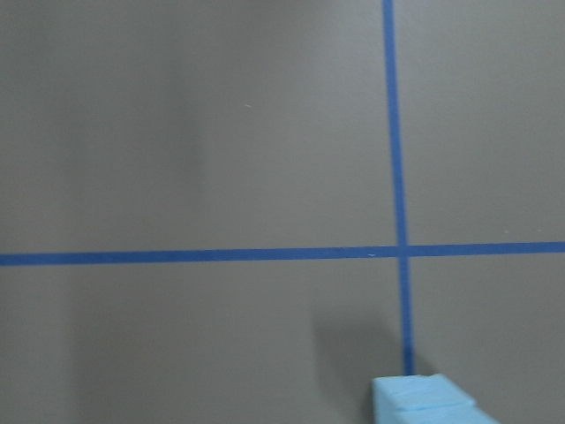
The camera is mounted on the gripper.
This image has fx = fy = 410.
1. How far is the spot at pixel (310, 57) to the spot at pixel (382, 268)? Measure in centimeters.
22.9
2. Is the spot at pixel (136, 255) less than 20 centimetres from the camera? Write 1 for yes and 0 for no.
0
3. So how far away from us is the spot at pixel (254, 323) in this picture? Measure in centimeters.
40.5
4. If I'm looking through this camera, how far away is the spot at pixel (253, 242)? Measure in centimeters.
40.9
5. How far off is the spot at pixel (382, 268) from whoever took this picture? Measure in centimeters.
41.7
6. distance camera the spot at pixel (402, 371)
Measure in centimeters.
41.3
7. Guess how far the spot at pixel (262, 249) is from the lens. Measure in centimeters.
40.9
